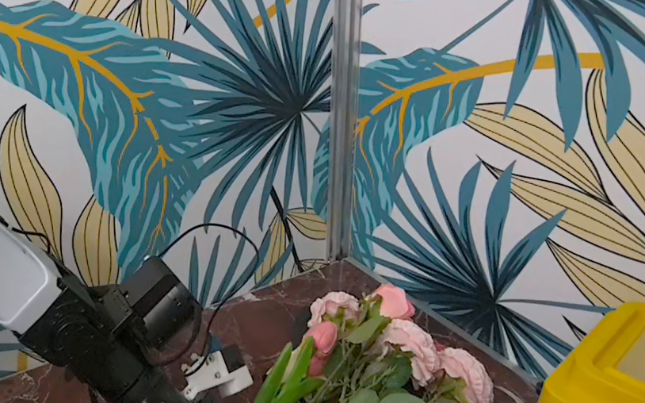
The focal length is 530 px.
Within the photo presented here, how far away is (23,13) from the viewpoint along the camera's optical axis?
0.607 metres

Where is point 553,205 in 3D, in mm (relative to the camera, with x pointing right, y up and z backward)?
(271, -4, -730)

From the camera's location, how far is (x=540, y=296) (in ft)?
2.524

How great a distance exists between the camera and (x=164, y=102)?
0.765 m

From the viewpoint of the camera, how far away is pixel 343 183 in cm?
101.0

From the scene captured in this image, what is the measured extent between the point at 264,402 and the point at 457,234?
388mm

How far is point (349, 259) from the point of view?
1.051 meters

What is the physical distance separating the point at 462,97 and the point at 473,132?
49 millimetres

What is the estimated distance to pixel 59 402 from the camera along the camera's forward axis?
25.29 inches

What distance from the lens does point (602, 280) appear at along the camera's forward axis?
70.6 centimetres

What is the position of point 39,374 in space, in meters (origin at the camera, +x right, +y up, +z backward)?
(-0.397, -0.226, -0.684)

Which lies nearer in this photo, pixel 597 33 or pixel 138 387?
pixel 138 387

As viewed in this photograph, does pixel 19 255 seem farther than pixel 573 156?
No

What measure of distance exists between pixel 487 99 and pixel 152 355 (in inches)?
21.06

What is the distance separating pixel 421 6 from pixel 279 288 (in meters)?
0.463

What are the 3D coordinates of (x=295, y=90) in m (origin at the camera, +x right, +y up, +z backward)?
(-0.053, 0.174, -0.911)

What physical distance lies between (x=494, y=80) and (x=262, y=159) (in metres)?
0.366

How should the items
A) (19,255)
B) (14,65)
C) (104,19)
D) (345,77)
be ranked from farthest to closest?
(345,77) → (104,19) → (14,65) → (19,255)

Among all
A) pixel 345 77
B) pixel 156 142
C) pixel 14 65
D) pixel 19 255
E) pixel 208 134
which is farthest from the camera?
pixel 345 77

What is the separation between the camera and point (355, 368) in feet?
2.157

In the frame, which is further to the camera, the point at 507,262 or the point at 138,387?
the point at 507,262

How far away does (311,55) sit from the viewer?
90.9 cm

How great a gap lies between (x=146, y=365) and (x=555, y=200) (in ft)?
1.718
